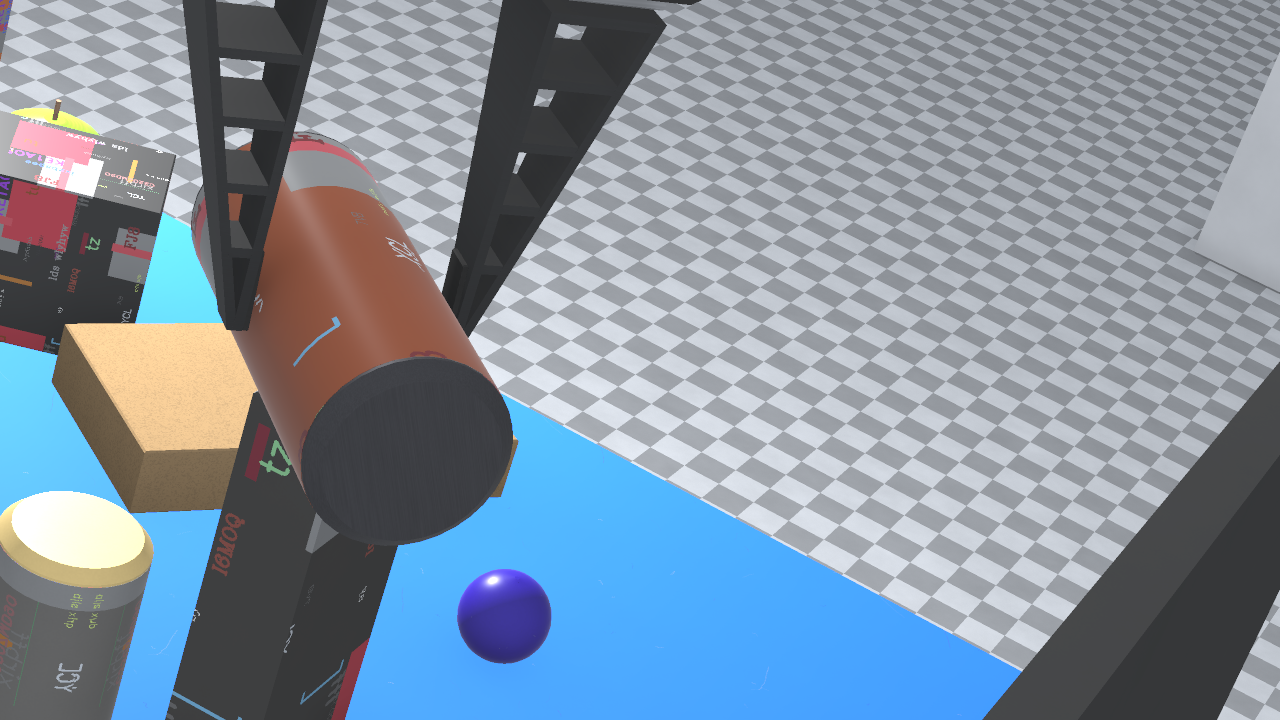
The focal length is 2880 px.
What's the z-distance of the surface at (408, 373) from the camera? -> The surface at (408, 373) sits about 68.3cm away.
Say the depth of the surface at (56, 149). -> It's about 131.7cm away.
Checking: how far is the ball near (504, 616) from my camera right now? -> Somewhere near 119.2cm.
the depth at the surface at (292, 627)? -> I'd estimate 103.4cm.
Find the distance between the can near (364, 358) and the camera. -> The camera is 68.7cm from the can near (364, 358).
depth from camera for the surface at (118, 607) -> The camera is 96.6cm from the surface at (118, 607).
What is the distance between the camera and the surface at (345, 139)? -> The surface at (345, 139) sits about 322.0cm away.
